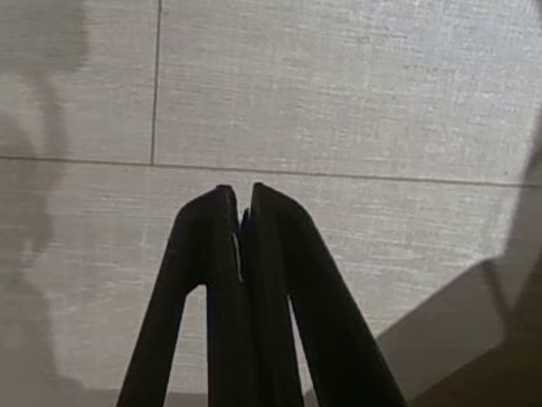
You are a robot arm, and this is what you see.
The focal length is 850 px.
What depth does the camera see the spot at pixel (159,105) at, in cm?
42.6
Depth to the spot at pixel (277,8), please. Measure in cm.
41.5
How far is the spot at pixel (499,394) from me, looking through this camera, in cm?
50.7
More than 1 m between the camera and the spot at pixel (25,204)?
no
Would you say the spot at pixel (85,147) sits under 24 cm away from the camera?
no
